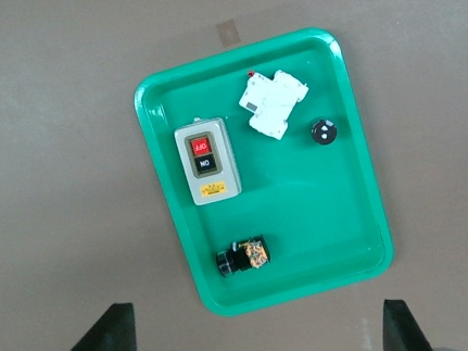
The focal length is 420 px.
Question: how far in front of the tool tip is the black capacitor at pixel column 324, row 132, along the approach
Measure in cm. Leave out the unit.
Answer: 34.2

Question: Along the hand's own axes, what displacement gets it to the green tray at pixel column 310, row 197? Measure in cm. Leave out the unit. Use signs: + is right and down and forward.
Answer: [+3.9, +3.5, +39.7]

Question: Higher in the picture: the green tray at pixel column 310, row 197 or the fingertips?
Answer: The green tray at pixel column 310, row 197

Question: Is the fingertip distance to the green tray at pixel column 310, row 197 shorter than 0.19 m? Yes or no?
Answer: No

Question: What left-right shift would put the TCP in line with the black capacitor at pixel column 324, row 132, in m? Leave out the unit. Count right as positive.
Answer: +0.052

